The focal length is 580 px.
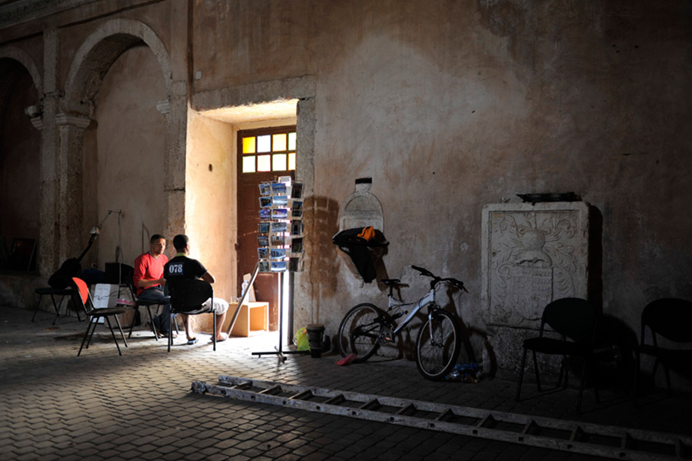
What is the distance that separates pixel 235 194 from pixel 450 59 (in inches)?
174

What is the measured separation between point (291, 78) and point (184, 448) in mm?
5241

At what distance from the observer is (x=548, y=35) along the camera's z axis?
20.2 ft

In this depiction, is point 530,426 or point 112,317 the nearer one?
point 530,426

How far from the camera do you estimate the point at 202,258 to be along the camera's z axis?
909 centimetres

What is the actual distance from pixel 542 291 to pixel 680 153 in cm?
183

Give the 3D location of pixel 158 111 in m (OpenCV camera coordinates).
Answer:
(-3.17, -2.01, 9.83)

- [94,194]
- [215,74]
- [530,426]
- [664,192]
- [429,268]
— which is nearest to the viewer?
[530,426]

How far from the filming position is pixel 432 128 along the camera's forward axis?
22.4 ft

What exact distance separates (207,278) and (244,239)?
5.92 feet

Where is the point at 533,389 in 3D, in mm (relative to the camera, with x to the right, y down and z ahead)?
(1833, 1545, 5688)

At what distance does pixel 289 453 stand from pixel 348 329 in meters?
3.40

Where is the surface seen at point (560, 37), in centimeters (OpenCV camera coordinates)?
(224, -202, 609)

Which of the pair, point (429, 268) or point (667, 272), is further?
point (429, 268)

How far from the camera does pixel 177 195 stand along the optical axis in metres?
8.98

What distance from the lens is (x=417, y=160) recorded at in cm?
693

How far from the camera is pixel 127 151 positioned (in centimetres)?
1041

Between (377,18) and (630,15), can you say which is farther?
(377,18)

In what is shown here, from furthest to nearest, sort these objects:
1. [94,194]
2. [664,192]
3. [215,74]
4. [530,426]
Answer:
[94,194]
[215,74]
[664,192]
[530,426]

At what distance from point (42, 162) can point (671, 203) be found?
10.6 metres

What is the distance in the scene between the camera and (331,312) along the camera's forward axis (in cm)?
757

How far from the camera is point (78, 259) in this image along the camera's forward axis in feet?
33.4

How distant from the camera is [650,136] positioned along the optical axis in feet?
18.6
